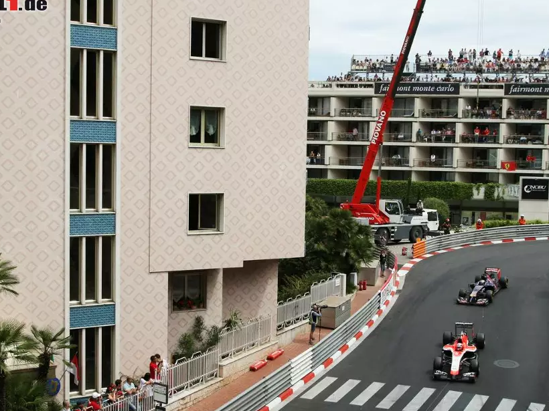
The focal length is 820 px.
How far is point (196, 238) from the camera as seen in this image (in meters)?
28.7

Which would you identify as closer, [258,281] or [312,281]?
[258,281]

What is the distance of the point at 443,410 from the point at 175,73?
14170 millimetres

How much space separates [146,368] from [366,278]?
20.1 m

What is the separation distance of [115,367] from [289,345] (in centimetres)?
896

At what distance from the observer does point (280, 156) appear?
31009mm

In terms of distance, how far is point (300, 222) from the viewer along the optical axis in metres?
32.0

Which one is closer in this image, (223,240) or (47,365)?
(47,365)

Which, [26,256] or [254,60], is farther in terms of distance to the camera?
[254,60]

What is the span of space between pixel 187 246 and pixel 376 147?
29.1 metres

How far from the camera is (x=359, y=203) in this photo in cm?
5752

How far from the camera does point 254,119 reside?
30010 mm

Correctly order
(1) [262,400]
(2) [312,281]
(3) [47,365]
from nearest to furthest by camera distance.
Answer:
(3) [47,365], (1) [262,400], (2) [312,281]

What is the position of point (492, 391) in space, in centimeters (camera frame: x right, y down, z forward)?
(740, 632, 2794)

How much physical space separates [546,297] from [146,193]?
24.1 meters

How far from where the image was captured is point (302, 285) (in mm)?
38436

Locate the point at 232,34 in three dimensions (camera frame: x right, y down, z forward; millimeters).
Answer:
(-1494, -6116, 29058)

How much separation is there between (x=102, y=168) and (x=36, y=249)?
3.46 metres

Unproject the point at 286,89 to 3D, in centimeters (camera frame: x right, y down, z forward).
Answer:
(44, -442, 3093)

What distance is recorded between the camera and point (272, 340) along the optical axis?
32.0m

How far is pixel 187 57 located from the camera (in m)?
27.9

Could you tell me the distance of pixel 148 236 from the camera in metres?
27.5

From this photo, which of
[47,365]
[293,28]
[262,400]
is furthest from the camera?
[293,28]
